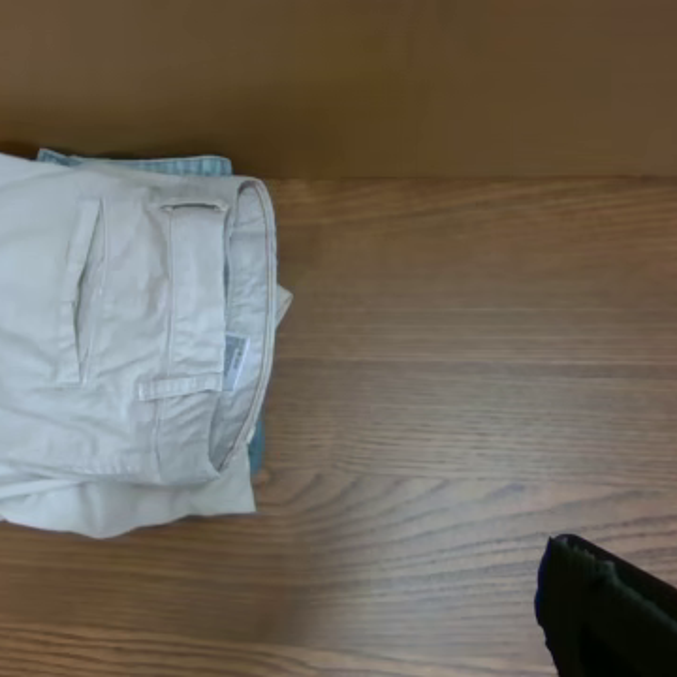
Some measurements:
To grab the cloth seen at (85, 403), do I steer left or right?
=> left
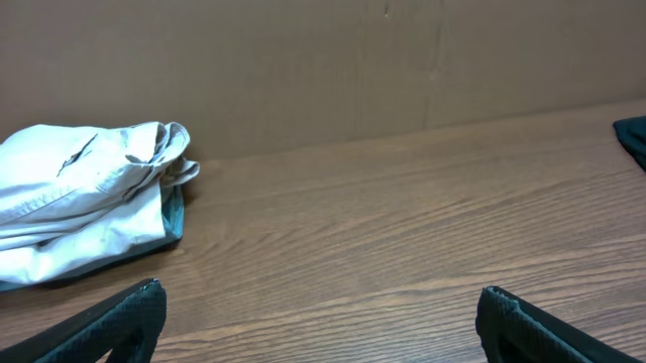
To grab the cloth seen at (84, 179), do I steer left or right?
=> left
